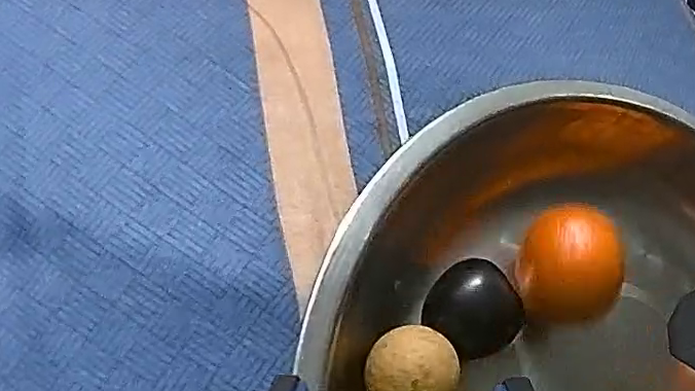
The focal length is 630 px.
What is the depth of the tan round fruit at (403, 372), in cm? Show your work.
Actual span ~ 2.4 cm
Edges: (364, 372), (459, 372)
Apparent span = 459 - 364 = 95 px
Distance from the camera = focal length * actual span / apparent span = 630 * 2.4 / 95 = 15.9 cm
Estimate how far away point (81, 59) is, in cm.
17.3
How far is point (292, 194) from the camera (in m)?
0.18
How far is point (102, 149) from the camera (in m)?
0.17
